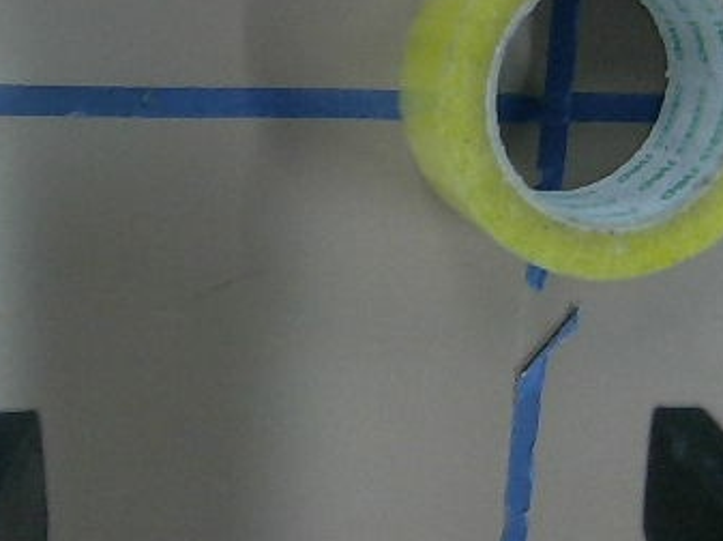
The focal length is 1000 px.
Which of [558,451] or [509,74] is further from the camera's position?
[558,451]

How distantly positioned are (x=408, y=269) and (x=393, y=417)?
0.178ft

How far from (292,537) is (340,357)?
70 millimetres

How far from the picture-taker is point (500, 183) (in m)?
0.295

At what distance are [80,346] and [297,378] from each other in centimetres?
7.5

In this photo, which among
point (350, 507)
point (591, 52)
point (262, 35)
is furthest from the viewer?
point (350, 507)

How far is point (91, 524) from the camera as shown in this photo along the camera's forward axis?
13.89 inches

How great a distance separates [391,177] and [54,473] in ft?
0.507

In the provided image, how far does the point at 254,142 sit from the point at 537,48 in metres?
0.100

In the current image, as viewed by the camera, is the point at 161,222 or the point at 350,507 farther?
the point at 350,507

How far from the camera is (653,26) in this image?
343 millimetres

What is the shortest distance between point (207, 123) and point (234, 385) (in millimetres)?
92

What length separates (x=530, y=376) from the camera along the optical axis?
14.53 inches

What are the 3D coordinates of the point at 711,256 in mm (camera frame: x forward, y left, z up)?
(370, -124, 5)

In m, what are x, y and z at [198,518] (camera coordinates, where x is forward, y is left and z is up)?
(0.360, 0.058, -0.088)

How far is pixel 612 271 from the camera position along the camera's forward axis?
308mm

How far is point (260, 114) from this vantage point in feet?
1.069

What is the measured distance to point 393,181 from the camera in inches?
13.41

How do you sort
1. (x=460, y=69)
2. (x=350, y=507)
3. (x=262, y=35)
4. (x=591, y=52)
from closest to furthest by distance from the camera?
(x=460, y=69)
(x=262, y=35)
(x=591, y=52)
(x=350, y=507)

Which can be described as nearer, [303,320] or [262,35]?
[262,35]

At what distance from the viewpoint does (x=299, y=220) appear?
0.338m

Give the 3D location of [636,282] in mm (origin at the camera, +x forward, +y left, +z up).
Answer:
(367, -97, -4)

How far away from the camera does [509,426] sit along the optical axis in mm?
372
